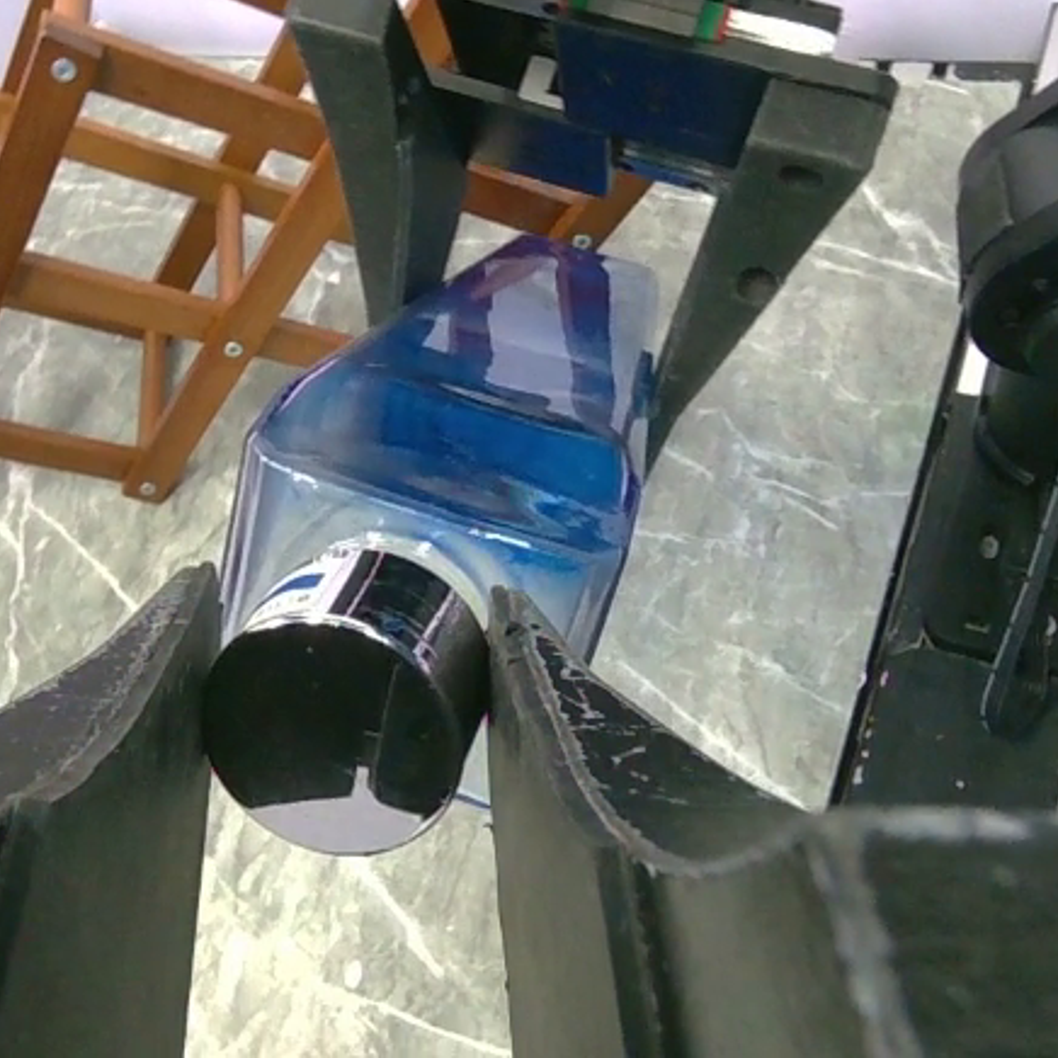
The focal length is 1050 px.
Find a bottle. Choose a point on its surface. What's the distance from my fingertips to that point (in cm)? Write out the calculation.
Where the fingertips would meet: pixel (366, 605), depth ≈ 14.9 cm
Bottle: pixel (445, 452), depth ≈ 16.7 cm
Ahead = object depth − fingertip depth = 16.7 − 14.9 = 1.8 cm
Right of the fingertips ≈ 1.2 cm
Down from the fingertips ≈ -2.2 cm
Straight-line distance = √(ahead² + right² + down²) = √(1.8² + 1.2² + (-2.2)²) = 3.1 cm
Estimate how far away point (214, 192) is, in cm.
52.1
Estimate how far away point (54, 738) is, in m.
0.087
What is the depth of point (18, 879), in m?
0.062
